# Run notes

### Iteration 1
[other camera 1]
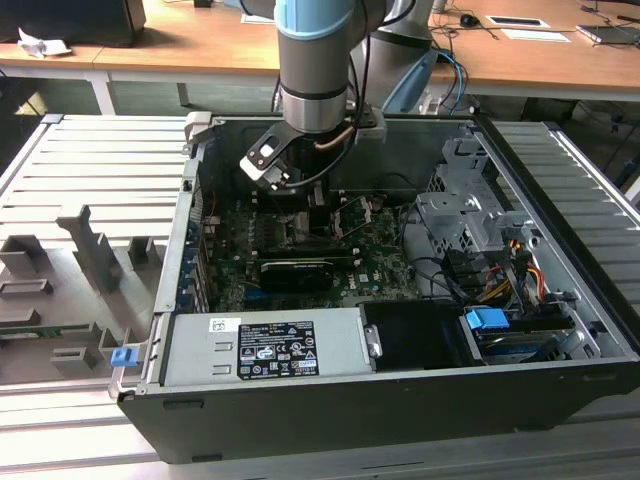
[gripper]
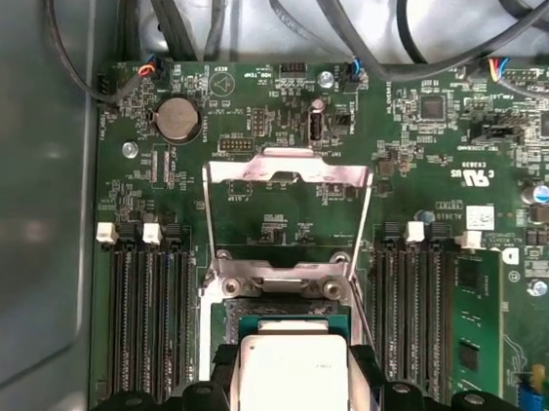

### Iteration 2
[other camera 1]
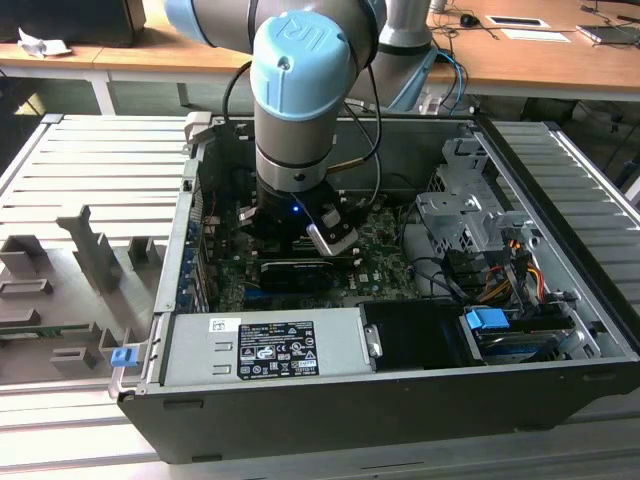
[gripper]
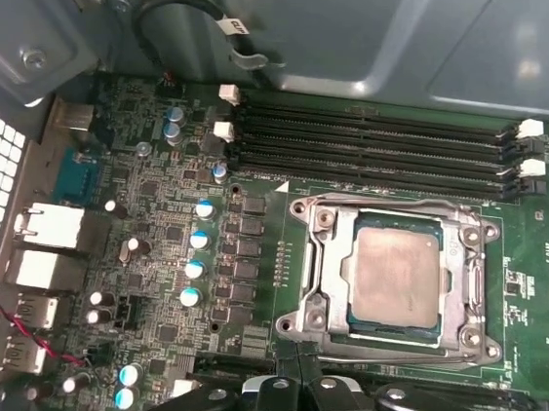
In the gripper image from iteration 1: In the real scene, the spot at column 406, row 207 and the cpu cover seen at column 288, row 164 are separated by 77 mm, point to point.
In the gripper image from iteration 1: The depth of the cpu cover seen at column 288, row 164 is 137 mm.
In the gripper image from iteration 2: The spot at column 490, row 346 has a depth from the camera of 175 mm.
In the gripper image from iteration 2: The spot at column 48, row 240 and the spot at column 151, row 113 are 83 mm apart.
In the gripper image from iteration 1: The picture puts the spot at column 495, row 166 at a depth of 186 mm.
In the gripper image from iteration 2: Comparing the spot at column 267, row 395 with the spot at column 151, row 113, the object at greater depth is the spot at column 151, row 113.
